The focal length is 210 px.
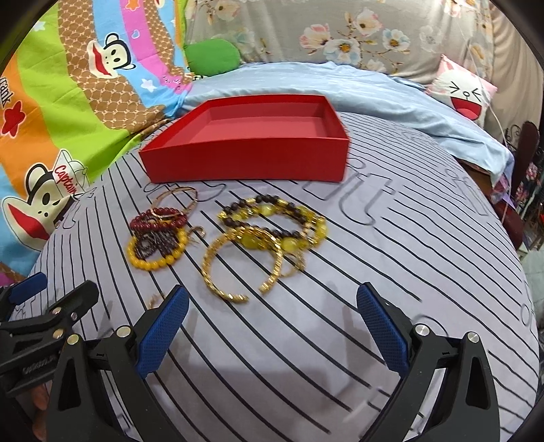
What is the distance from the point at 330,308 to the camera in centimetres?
12.8

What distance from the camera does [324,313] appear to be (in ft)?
0.415

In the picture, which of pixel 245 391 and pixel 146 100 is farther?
pixel 146 100

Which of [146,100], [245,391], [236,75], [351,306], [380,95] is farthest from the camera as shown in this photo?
[236,75]

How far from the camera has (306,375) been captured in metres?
0.100

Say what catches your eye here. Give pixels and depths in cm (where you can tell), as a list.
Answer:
- pink cartoon pillow (465, 91)
- empty red box (252, 159): 20.4 cm
- floral cushion (374, 30)
- light blue sheet (340, 88): 47.9 cm
- gold cuff (238, 265): 15.6 cm

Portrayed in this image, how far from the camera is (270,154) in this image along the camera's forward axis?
0.648 feet

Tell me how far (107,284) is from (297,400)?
179mm

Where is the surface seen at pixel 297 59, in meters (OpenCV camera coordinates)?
(0.145, -1.001, 0.945)

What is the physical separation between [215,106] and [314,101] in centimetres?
19.9

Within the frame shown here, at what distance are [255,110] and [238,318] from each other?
15.02 inches

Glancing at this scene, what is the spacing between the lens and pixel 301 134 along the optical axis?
30.7 centimetres

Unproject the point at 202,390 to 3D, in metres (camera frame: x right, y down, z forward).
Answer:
(-0.042, 0.096, 0.093)

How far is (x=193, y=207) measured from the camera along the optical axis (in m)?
0.204

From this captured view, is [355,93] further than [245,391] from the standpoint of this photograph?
Yes

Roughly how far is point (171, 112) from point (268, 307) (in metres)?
0.594

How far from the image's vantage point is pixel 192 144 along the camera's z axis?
0.193 meters

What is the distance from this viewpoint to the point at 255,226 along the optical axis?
17.9cm
